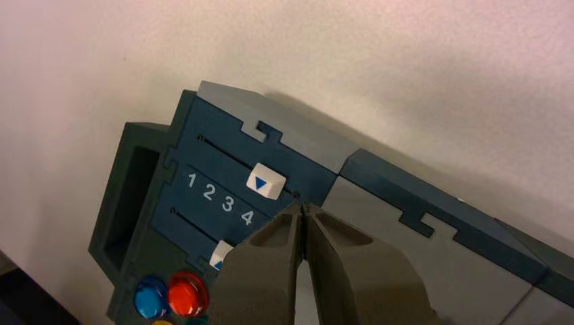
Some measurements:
Input: Judging by depth only, is the spot at x=441, y=196 nearer to the viewer than the spot at x=414, y=104?
Output: yes
Input: how far is the spot at x=441, y=196 from the spot at x=304, y=274 in real life
Report lengths in millimetres.
Output: 88 mm
Input: Work out how far the spot at x=168, y=120 is from the camera's viewpoint. Report lengths in millimetres.
Output: 298 mm
Input: Where along the depth axis is the spot at x=353, y=187, counting from the camera in millimetres?
Output: 152 mm
Input: Please report the distance between the lens and the spot at x=475, y=40. Report lengths in millimetres.
Output: 197 mm
Input: So how far away from us is the spot at x=304, y=274 in this picture in millimetres?
Output: 167 mm
